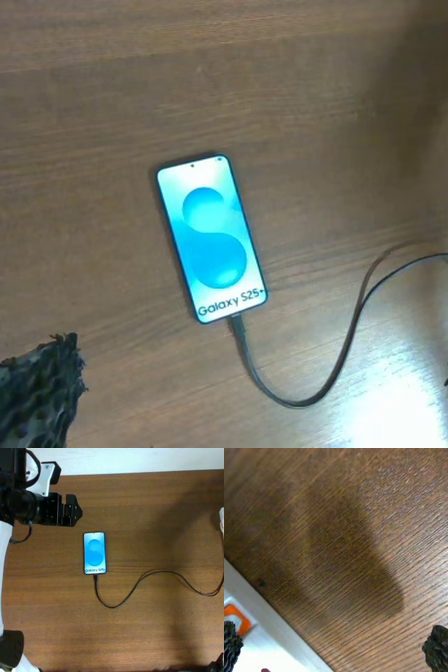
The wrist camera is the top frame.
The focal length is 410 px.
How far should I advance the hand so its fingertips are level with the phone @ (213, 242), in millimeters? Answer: 283 mm
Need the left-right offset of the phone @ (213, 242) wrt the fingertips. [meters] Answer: left by 0.060 m
